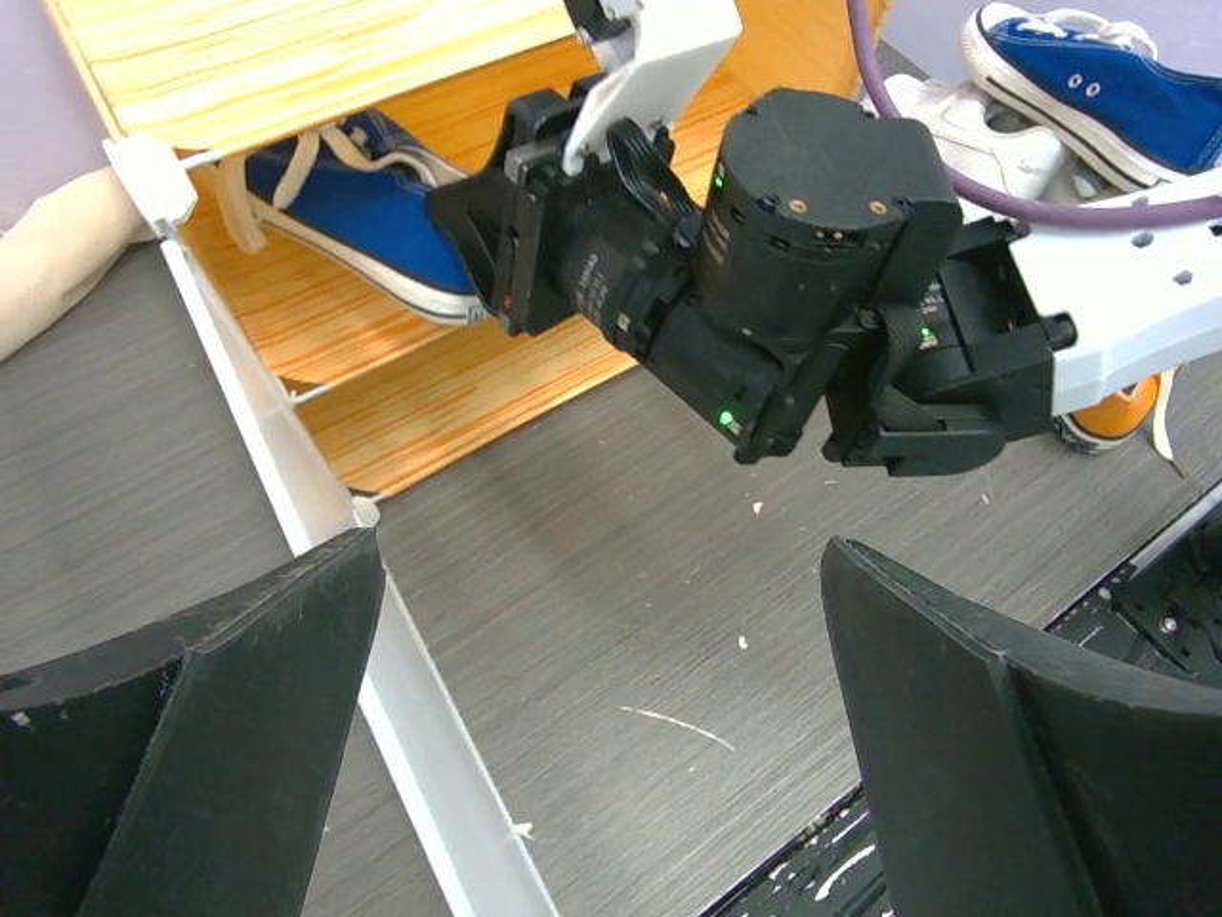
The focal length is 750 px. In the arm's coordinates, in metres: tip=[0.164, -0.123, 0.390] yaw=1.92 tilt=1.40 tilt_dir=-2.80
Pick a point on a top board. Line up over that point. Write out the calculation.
Top board: pixel (193, 75)
Where the gripper would land: (576, 779)
Gap right in the picture ~ -0.166 m
Gap up in the picture ~ 0.223 m
Picture right, in the arm's axes = (cos(yaw), sin(yaw)) = (cos(1.92), sin(1.92)) = (-0.342, 0.940)
Picture up, in the arm's axes = (-sin(yaw), cos(yaw)) = (-0.940, -0.342)
Move = gap right * picture right + gap up * picture up = -0.166 * (-0.342, 0.940) + 0.223 * (-0.940, -0.342) = (-0.153, -0.232) m
Target = tip + move = (0.164, -0.123) + (-0.153, -0.232) = (0.011, -0.355) m
Distance to move = sqrt((-0.153)**2 + (-0.232)**2) = 0.278 m
Lined up before moving (within 0.02 m)? 0.278 >= 0.02, so no
